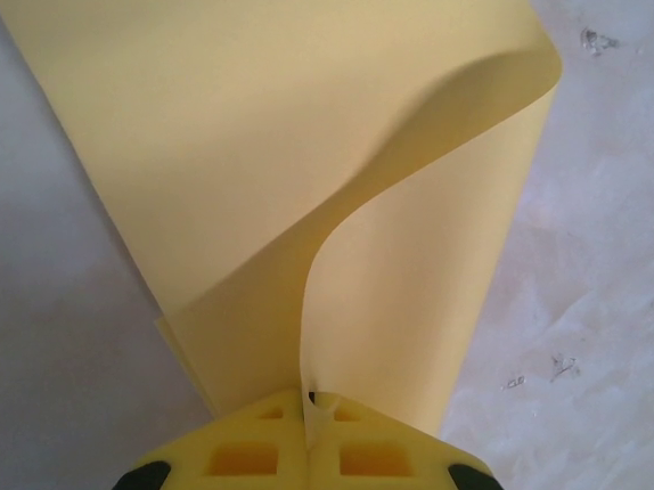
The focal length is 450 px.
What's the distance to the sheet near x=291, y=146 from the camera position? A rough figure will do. 3 inches
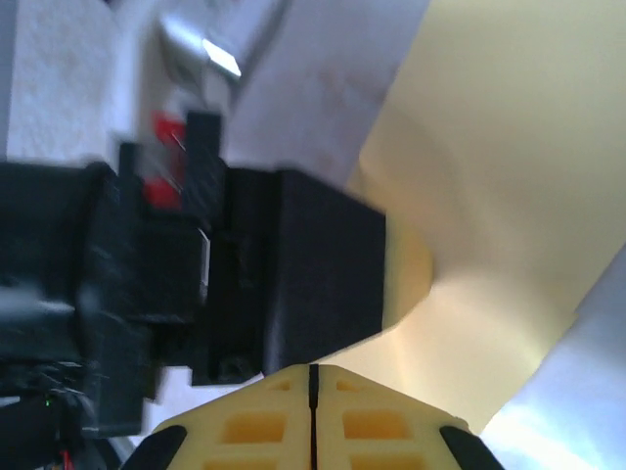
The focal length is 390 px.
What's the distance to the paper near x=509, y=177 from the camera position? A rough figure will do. 5 inches
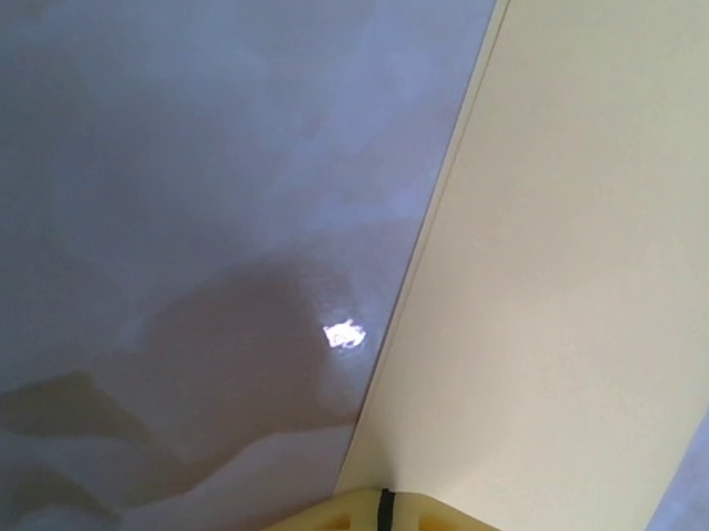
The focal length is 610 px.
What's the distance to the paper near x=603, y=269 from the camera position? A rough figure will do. 4 inches
